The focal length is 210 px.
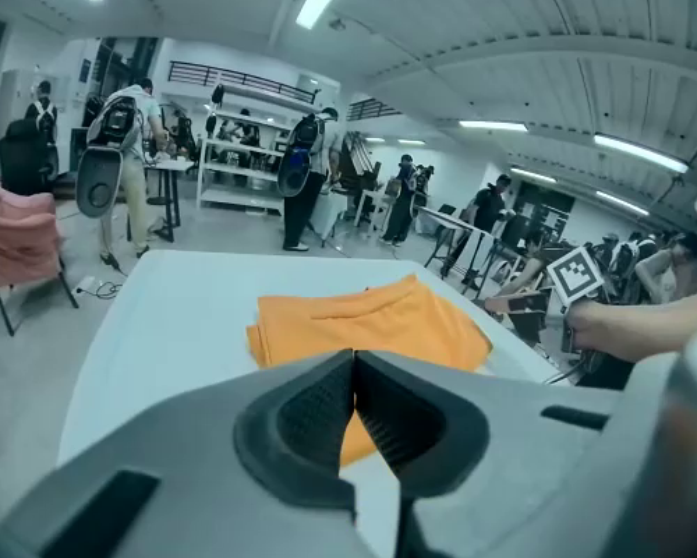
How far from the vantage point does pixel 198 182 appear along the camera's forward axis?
94.67 inches

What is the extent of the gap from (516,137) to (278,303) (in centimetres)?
523.4

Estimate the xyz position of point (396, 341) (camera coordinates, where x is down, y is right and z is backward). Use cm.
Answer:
(10.6, 8.0, -34.9)

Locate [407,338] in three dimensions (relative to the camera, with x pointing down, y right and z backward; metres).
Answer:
(0.104, 0.102, -0.358)

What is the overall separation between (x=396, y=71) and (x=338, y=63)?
1.160 metres

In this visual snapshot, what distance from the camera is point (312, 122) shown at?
168.5 centimetres

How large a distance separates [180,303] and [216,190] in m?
3.707

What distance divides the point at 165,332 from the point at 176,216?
8.064 ft

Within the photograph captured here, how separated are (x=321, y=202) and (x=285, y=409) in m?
2.460

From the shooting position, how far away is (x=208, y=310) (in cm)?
29.8

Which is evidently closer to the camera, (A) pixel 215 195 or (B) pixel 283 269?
(B) pixel 283 269

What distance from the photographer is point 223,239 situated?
2.091m

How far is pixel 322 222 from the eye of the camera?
2.399 m

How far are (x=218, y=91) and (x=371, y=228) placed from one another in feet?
10.441

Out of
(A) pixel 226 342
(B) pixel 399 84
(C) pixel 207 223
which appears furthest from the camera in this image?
(B) pixel 399 84

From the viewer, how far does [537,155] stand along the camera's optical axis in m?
3.300

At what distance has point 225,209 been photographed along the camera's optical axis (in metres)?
2.827

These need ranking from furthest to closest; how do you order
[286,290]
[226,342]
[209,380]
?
[286,290]
[226,342]
[209,380]

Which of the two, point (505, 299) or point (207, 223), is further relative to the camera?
point (207, 223)

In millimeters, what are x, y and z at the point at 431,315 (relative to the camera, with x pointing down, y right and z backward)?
(75, 162, -401)

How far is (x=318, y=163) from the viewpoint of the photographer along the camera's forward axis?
188.1cm

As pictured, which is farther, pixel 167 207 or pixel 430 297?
pixel 167 207

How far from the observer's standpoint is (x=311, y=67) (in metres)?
2.575
